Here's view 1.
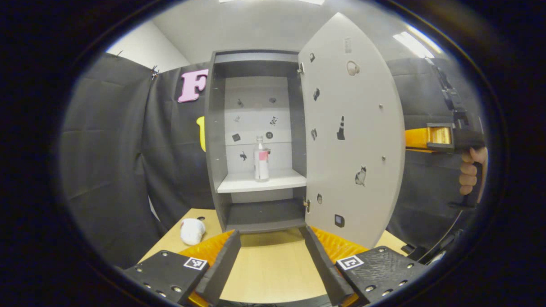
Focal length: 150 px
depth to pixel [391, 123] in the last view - 6.6 inches.
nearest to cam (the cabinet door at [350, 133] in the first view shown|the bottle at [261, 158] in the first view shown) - The cabinet door.
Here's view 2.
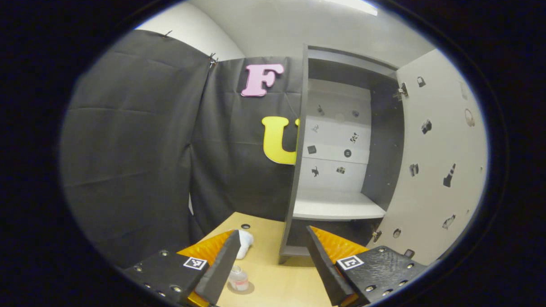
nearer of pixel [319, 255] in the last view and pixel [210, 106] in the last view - Pixel [319, 255] in the last view.
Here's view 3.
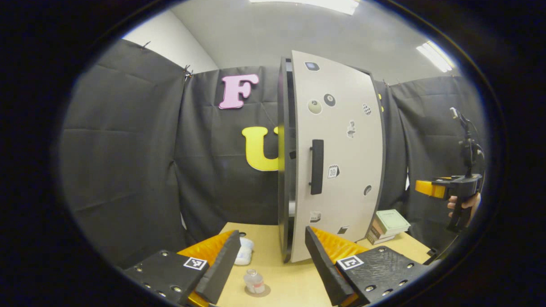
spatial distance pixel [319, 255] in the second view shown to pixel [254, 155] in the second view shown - 32.7 inches.
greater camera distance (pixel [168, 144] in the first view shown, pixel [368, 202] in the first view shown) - Pixel [168, 144] in the first view shown.
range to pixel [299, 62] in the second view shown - 34.1 inches.
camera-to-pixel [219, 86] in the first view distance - 23.4 inches.
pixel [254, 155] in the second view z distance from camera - 35.2 inches.
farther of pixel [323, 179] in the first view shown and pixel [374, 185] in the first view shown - Pixel [323, 179] in the first view shown.
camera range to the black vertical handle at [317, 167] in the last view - 15.0 inches.
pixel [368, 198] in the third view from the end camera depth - 8.9 inches.
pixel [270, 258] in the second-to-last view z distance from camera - 20.1 inches.
